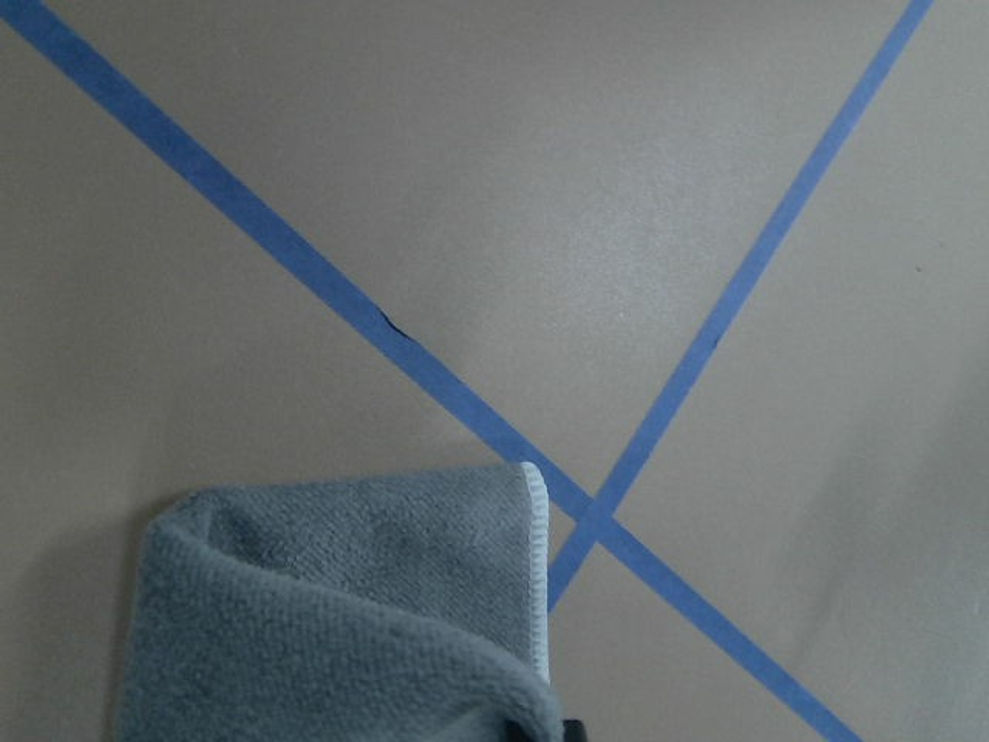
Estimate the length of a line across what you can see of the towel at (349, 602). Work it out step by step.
Actual size ≈ 11.8 cm
Opposite edges: (135, 602), (544, 602)
Size in pixels = 544 − 135 = 409 px
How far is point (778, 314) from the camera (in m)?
0.29
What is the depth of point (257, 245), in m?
0.21
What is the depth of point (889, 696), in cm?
31.3
